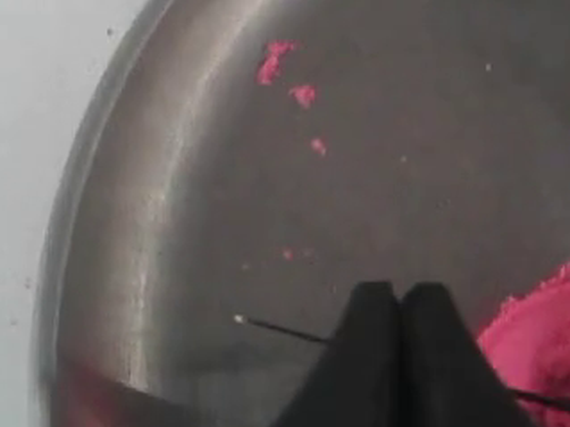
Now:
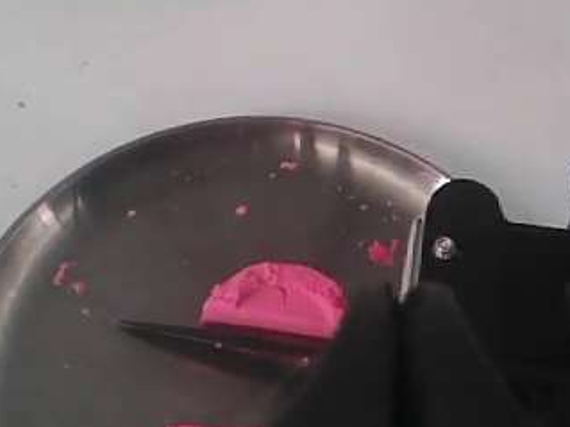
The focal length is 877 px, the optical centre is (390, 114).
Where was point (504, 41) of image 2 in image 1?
out of view
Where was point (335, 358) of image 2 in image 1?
on the gripper
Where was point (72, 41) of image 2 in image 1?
out of view
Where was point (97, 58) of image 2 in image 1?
out of view
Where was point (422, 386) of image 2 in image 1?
on the gripper
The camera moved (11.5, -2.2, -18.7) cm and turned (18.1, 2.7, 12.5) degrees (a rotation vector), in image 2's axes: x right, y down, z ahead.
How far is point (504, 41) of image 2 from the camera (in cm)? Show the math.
Same point in image 1: out of view, so can't triangulate
Depth ~ 55.9 cm
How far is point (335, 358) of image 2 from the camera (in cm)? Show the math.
Same point in image 1: it moves with the camera, so can't triangulate
Depth ~ 9.4 cm
